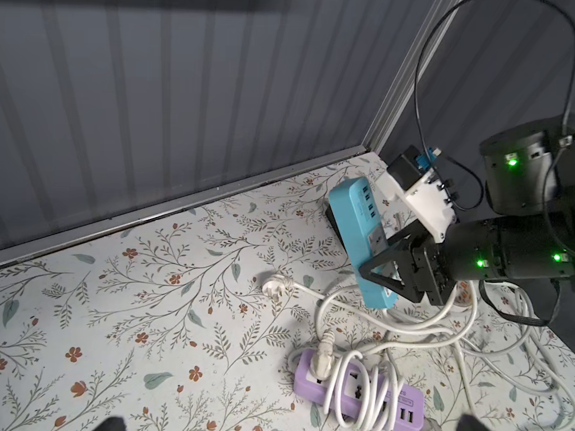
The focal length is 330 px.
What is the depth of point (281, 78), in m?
0.536
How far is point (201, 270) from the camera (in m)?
0.501
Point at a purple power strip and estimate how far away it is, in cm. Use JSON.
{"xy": [309, 388], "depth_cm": 41.0}
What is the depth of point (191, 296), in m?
0.473
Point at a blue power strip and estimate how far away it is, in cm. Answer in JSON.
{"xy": [358, 220], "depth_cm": 39.6}
